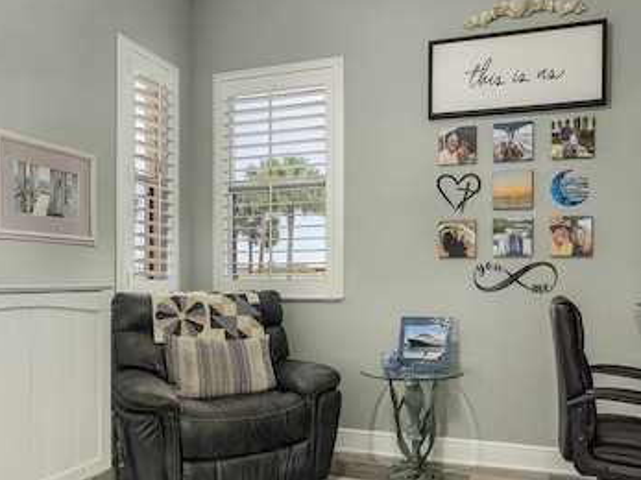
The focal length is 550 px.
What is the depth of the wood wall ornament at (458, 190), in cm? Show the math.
Edge pixels: (435, 187), (482, 187)
Actual size ≈ 27.9 cm
Apparent size = 482 − 435 = 47 px
Distance from the camera = focal length × actual size ÷ apparent size = 550 × 27.9 ÷ 47 = 326.5 cm
